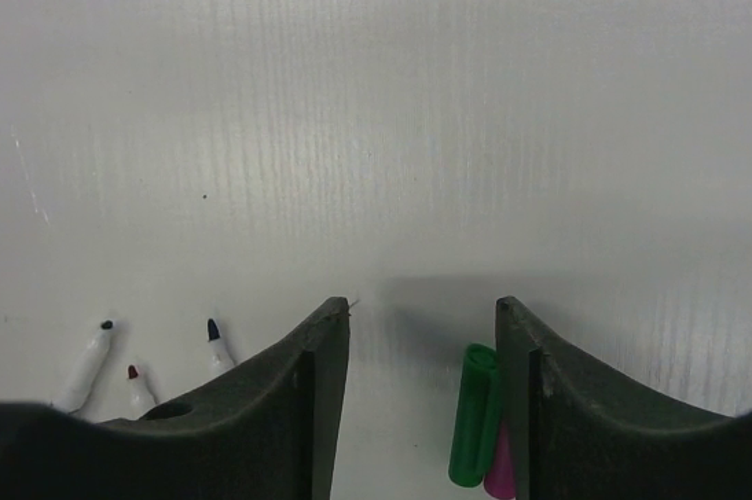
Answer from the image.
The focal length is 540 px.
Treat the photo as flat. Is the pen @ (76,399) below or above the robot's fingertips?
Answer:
below
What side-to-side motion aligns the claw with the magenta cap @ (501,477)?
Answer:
right: 2.3 centimeters
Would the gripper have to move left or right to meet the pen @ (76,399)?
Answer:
left
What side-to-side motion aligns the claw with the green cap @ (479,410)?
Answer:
right: 1.6 centimeters
